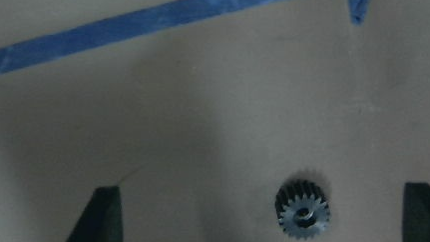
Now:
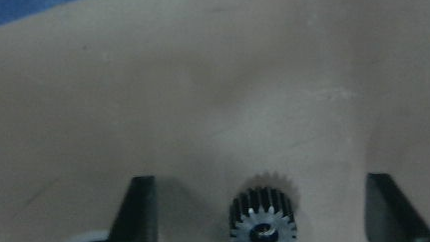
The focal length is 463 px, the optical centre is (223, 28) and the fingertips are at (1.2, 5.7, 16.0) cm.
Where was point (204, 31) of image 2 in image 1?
[269, 54]
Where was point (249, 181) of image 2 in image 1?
[293, 175]
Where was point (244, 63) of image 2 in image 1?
[297, 81]
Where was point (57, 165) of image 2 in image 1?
[142, 156]
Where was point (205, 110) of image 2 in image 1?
[263, 116]
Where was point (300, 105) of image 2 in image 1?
[337, 116]
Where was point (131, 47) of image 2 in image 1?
[213, 64]
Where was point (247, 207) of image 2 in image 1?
[293, 194]
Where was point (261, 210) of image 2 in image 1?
[305, 197]
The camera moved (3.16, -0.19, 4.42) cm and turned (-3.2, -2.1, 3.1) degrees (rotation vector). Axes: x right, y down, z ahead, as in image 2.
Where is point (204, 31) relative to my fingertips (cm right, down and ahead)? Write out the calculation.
In image 1: (269, 54)
Lens distortion: small
Without the rotation = (269, 54) rotated by (3.2, 2.1, -3.1) degrees = (287, 25)
Disparity in x = 287 - 204 = 83 px
Pixels from centre = 287 - 223 = 64 px
Depth = (focal length × move right - pixels from centre × move ahead) / disparity = (463 × 3.16 - 64 × 4.42) / 83 = (1463.08 - 282.88) / 83 = 1180.2 / 83 = 14.2 cm
Right of the camera = (x - centre x) × depth / focal length = (204 - 223) × 14.2 / 463 = -0.6 cm
Down from the camera = (y - centre y) × depth / focal length = (31 - 28) × 14.2 / 463 = 0.1 cm
From the fingertips = (right, down, depth) - fingertips = (-0.6, 0.1, 14.2) - (1.2, 5.7, 16.0) = (-1.8, -5.6, -1.8) cm
Between the fingers? no
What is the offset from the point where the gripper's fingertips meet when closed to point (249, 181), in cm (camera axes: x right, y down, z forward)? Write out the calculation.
In image 1: (293, 175)
Lens distortion: small
Without the rotation = (293, 175) rotated by (3.2, 2.1, -3.1) degrees = (316, 143)
Disparity in x = 316 - 249 = 67 px
Pixels from centre = 316 - 223 = 93 px
Depth = (focal length × move right - pixels from centre × move ahead) / disparity = (463 × 3.16 - 93 × 4.42) / 67 = (1463.08 - 411.06) / 67 = 1052.02 / 67 = 15.7 cm
Right of the camera = (x - centre x) × depth / focal length = (249 - 223) × 15.7 / 463 = 0.9 cm
Down from the camera = (y - centre y) × depth / focal length = (181 - 28) × 15.7 / 463 = 5.2 cm
From the fingertips = (right, down, depth) - fingertips = (0.9, 5.2, 15.7) - (1.2, 5.7, 16.0) = (-0.3, -0.5, -0.3) cm
Between the fingers? yes
